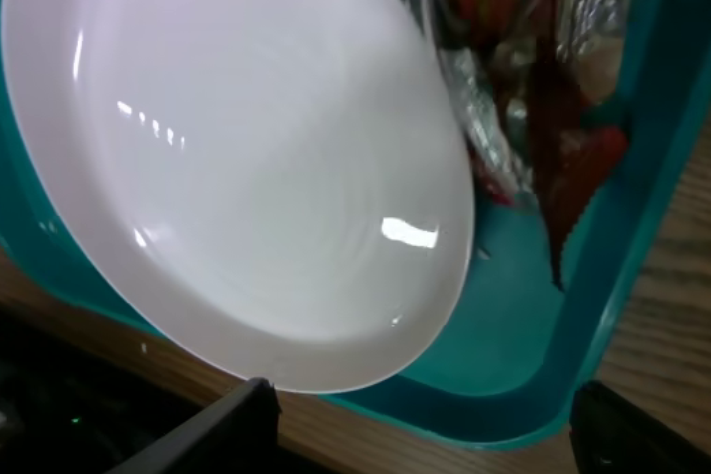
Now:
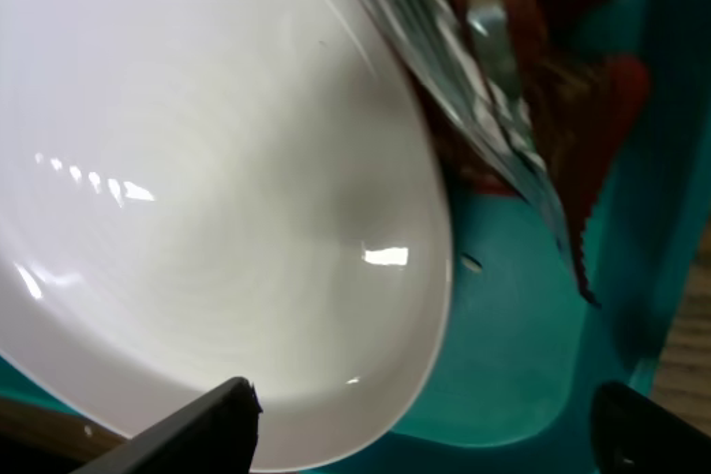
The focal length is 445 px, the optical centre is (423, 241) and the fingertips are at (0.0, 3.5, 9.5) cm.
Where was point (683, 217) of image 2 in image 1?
[636, 240]
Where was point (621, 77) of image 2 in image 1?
[606, 141]
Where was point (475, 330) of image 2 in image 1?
[480, 303]
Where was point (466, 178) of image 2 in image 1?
[489, 192]
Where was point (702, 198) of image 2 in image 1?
[651, 226]
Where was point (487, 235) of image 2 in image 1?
[499, 235]
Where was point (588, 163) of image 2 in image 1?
[574, 197]
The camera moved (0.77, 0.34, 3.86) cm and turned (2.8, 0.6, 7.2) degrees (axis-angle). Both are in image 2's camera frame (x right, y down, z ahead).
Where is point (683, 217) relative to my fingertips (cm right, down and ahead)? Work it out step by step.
In image 1: (636, 240)
Lens distortion: small
With the camera's turn undone = (636, 240) rotated by (-2.8, -0.6, -7.2) degrees = (630, 235)
Disparity in x = 630 - 683 = -53 px
Pixels from centre = 630 - 423 = 207 px
Depth = (focal length * move right - pixels from centre * move ahead) / disparity = (445 * 0.77 - 207 * 3.86) / (-53) = (342.65 - 799.02) / (-53) = -456.37 / (-53) = 8.6 cm
Right of the camera = (x - centre x) * depth / focal length = (683 - 423) * 8.6 / 445 = 5.0 cm
Down from the camera = (y - centre y) * depth / focal length = (217 - 241) * 8.6 / 445 = -0.5 cm
From the fingertips = (right, down, depth) - fingertips = (5.0, -0.5, 8.6) - (0.0, 3.5, 9.5) = (5.0, -4.0, -0.9) cm
Would the fingertips close on that exact spot? no
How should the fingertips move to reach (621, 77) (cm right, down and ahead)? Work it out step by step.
In image 1: (606, 141)
Lens distortion: small
With the camera's turn undone = (606, 141) rotated by (-2.8, -0.6, -7.2) degrees = (586, 142)
Disparity in y = 142 - 77 = 65 px
Pixels from centre = 142 - 241 = -99 px
Depth = (focal length * move down - pixels from centre * move ahead) / disparity = (445 * 0.34 - (-99) * 3.86) / 65 = (151.3 - (-382.14)) / 65 = 533.44 / 65 = 8.2 cm
Right of the camera = (x - centre x) * depth / focal length = (621 - 423) * 8.2 / 445 = 3.6 cm
Down from the camera = (y - centre y) * depth / focal length = (77 - 241) * 8.2 / 445 = -3.0 cm
From the fingertips = (right, down, depth) - fingertips = (3.6, -3.0, 8.2) - (0.0, 3.5, 9.5) = (3.6, -6.5, -1.3) cm
Would the fingertips close on that exact spot? no
